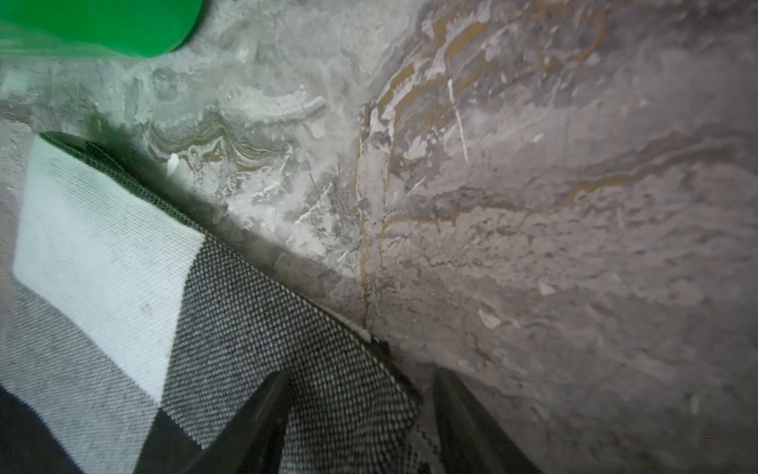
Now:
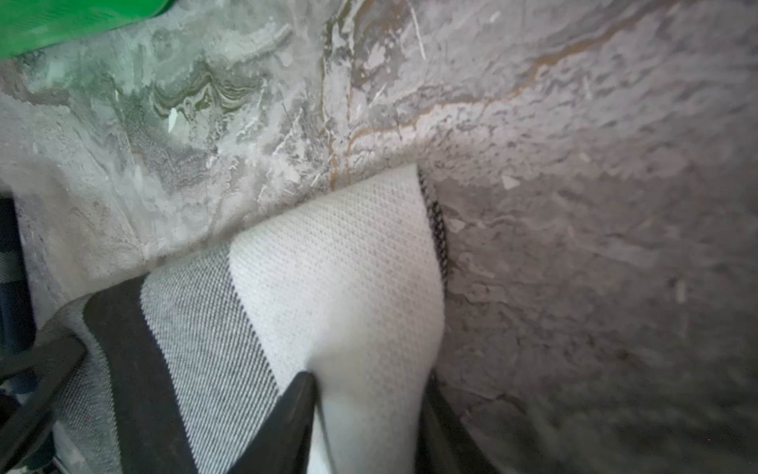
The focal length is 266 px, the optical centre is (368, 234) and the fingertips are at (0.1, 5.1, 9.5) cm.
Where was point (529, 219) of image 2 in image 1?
[563, 325]
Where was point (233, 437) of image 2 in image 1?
out of view
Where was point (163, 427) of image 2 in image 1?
out of view
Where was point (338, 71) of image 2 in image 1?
[375, 154]
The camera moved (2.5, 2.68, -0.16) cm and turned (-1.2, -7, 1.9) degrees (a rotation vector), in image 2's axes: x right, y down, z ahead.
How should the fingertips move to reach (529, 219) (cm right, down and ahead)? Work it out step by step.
Match in image 1: (563, 325)
Lens distortion: small
With the camera's turn undone = (563, 325) rotated by (1.2, 7, -1.9) degrees = (620, 320)
Disparity in y = 320 − 219 = 101 px
Pixels from centre = 320 − 234 = 86 px
Depth = (focal length × move down − pixels from centre × move ahead) ÷ disparity = (266 × 2.68 − 86 × (-0.16)) ÷ 101 = (712.88 − (-13.76)) ÷ 101 = 726.64 ÷ 101 = 7.2 cm
Right of the camera = (x − centre x) × depth ÷ focal length = (529 − 368) × 7.2 ÷ 266 = 4.4 cm
Down from the camera = (y − centre y) × depth ÷ focal length = (219 − 234) × 7.2 ÷ 266 = -0.4 cm
Offset = (right, down, depth) − fingertips = (4.4, -0.4, 7.2) − (0.1, 5.1, 9.5) = (4.3, -5.5, -2.3) cm
Is that point where the fingertips would close? no
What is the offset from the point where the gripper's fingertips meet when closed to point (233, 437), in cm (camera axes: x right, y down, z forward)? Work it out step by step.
Match in image 1: out of view, so can't triangulate
Estimated depth ≈ 11.4 cm
Right of the camera ≈ -5.8 cm
Down from the camera ≈ 8.1 cm
Offset = (right, down, depth) − fingertips = (-5.8, 8.1, 11.4) − (0.1, 5.1, 9.5) = (-5.9, 3.0, 1.9) cm
Is that point where the fingertips would close? no
